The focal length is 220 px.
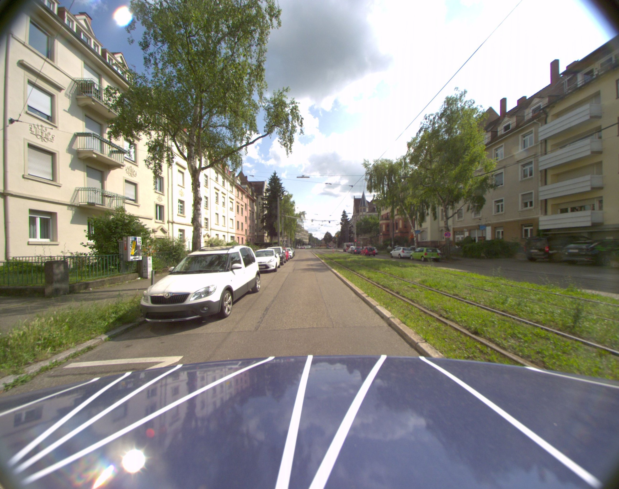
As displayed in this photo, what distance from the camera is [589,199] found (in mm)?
18064

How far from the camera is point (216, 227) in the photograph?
3298 centimetres

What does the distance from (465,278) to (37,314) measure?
14989 millimetres

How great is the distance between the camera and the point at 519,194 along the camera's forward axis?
23784mm

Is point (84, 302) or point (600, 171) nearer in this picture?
point (84, 302)

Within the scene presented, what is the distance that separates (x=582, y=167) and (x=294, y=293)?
27030 millimetres

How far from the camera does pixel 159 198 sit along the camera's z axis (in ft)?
66.3

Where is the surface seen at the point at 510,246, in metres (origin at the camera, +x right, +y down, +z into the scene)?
(19.37, -0.07, 21.11)

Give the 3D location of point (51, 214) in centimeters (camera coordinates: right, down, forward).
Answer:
(-1384, -173, 1160)

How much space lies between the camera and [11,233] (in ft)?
32.8

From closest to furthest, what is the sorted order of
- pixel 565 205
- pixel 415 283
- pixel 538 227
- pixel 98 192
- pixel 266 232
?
pixel 415 283 → pixel 98 192 → pixel 565 205 → pixel 538 227 → pixel 266 232

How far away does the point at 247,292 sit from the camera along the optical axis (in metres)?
6.39

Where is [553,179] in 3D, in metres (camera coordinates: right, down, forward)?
(23.10, -6.42, 20.71)

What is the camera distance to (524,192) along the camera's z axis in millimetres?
23156

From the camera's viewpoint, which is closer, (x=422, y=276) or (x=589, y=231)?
(x=422, y=276)

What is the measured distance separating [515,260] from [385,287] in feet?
63.1

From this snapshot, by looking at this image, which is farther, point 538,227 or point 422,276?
point 538,227

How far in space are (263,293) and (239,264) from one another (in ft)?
6.71

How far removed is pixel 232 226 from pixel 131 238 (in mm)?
31338

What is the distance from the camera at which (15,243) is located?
33.3ft

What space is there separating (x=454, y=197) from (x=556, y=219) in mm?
8126

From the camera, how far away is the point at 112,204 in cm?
1523

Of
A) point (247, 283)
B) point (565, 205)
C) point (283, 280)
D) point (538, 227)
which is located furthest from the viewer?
point (538, 227)
